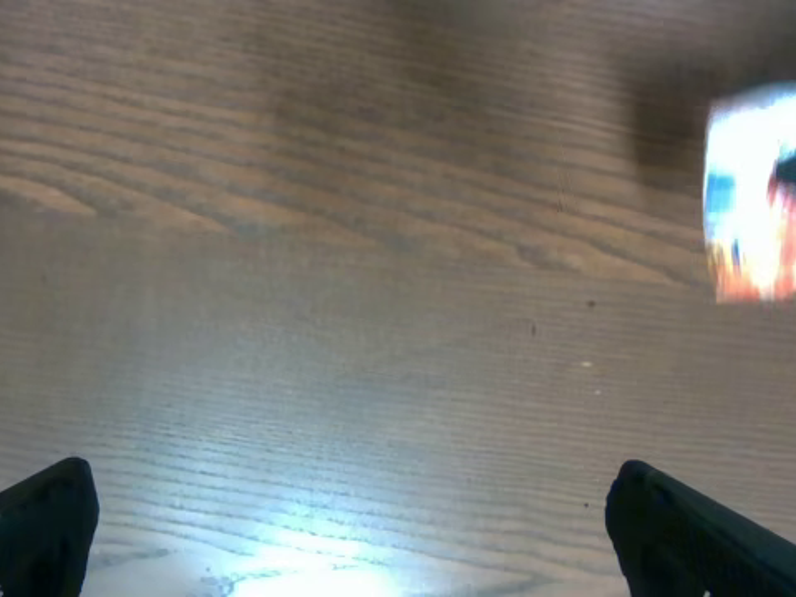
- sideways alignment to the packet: 191 mm right
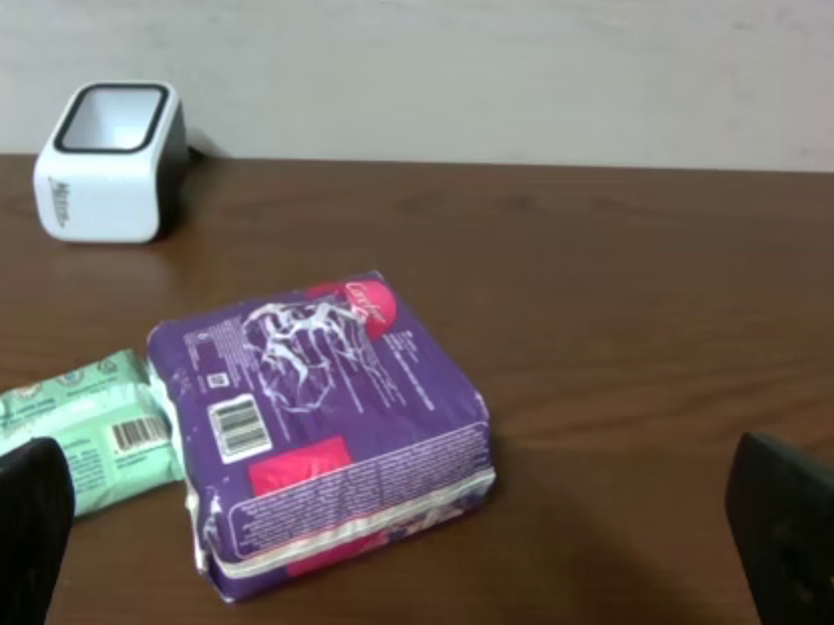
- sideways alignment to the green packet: 133 mm left
